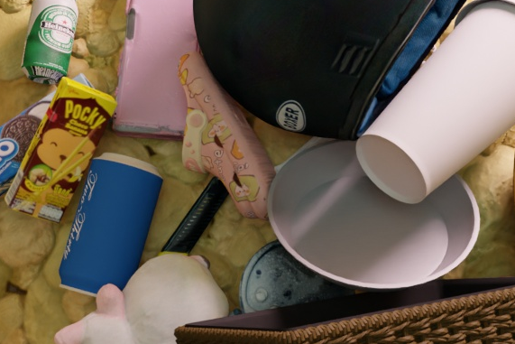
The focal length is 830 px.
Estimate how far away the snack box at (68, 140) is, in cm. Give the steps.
Edge pixels: (92, 87), (30, 215)
Real span across the line of sight ~ 14.9 cm
Span in the image = sqrt((92 - 30)**2 + (215 - 87)**2) = 142 px
Depth = focal length * real span / span in the image = 830 * 14.9 / 142 = 87.1 cm
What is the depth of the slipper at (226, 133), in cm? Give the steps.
Edge pixels: (194, 47), (263, 218)
Real span across the line of sight ~ 19.3 cm
Span in the image = sqrt((263 - 194)**2 + (218 - 47)**2) = 184 px
Depth = focal length * real span / span in the image = 830 * 19.3 / 184 = 87.1 cm
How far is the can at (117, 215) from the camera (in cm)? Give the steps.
Edge pixels: (130, 157), (90, 295)
Real span across the line of sight ~ 15.2 cm
Span in the image = sqrt((130 - 90)**2 + (295 - 157)**2) = 144 px
Depth = focal length * real span / span in the image = 830 * 15.2 / 144 = 87.6 cm
